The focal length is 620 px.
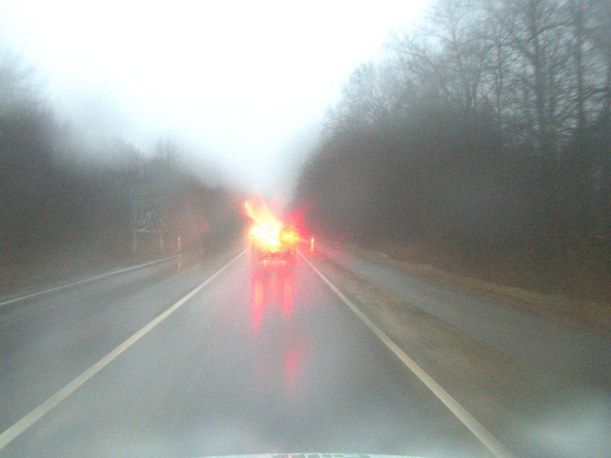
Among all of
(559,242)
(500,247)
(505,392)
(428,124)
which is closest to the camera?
(505,392)

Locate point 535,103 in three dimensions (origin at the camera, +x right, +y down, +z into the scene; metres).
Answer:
(7.64, -3.99, 20.74)

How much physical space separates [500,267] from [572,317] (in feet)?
50.8

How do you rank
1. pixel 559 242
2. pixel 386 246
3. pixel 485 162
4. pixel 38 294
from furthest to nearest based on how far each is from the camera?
pixel 386 246, pixel 485 162, pixel 559 242, pixel 38 294

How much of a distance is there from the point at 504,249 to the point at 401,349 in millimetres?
19419

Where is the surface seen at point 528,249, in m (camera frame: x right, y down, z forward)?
(7.84, 0.68, 21.98)

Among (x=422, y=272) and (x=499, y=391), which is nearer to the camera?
(x=499, y=391)

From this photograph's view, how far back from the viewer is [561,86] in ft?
63.4

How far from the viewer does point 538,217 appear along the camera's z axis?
855 inches

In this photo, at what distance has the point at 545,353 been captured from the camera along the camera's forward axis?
7710 millimetres

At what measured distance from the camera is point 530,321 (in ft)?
34.2

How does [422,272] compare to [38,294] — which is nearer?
[38,294]

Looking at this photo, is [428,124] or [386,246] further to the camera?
[386,246]

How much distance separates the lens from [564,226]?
2041cm

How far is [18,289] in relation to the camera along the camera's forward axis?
14987 mm

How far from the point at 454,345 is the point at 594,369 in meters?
1.76

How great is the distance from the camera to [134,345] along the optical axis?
7998mm

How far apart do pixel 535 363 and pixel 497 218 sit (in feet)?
59.4

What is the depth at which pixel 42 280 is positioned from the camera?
668 inches

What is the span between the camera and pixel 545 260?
2050 cm

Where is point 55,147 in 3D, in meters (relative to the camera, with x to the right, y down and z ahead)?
(-13.33, -4.14, 32.55)

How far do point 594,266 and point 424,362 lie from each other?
14.9m

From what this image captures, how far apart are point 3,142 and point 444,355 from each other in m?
30.5
